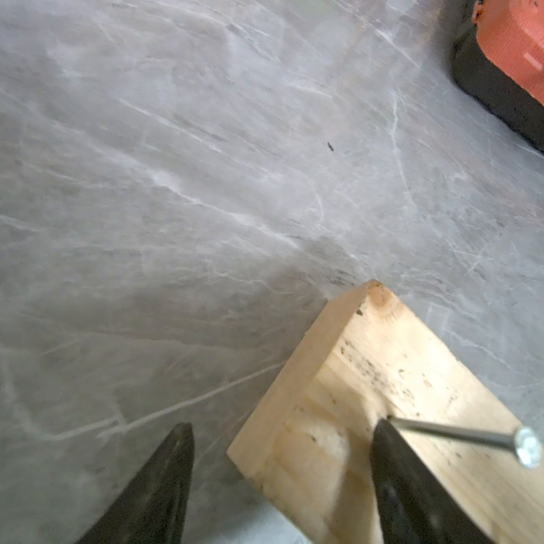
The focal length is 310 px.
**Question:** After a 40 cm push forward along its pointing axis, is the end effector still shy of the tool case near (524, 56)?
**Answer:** no

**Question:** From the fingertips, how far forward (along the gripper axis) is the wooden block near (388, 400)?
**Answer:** Around 11 mm to go.

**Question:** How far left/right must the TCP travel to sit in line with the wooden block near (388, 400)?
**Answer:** Estimate: 37 mm to the right.

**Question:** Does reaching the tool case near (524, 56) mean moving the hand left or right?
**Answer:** Right.

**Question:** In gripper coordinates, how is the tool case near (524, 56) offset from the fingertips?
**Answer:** Move 177 mm to the right, 117 mm up and 199 mm forward.

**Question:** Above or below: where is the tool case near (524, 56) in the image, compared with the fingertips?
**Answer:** In the image, the tool case near (524, 56) is above the fingertips.

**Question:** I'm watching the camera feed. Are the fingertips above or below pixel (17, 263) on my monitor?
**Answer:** The fingertips appear below pixel (17, 263) in the picture.

